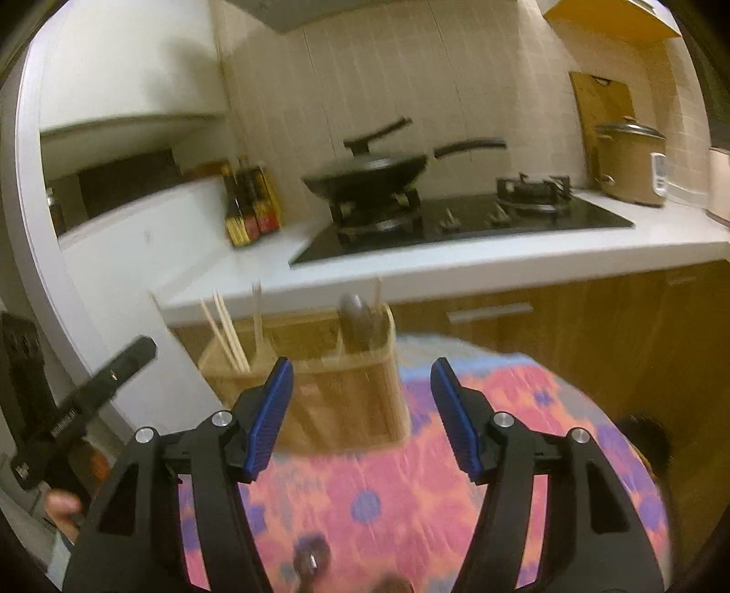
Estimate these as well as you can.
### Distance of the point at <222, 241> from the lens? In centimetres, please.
Approx. 80.3 centimetres

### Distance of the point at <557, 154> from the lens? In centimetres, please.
Approx. 72.2 centimetres

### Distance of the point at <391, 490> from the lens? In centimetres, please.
Approx. 23.2 centimetres

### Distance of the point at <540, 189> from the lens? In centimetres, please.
Approx. 54.3 centimetres

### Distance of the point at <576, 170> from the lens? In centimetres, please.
Approx. 72.8 centimetres

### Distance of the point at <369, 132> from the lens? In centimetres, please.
Approx. 81.9 centimetres

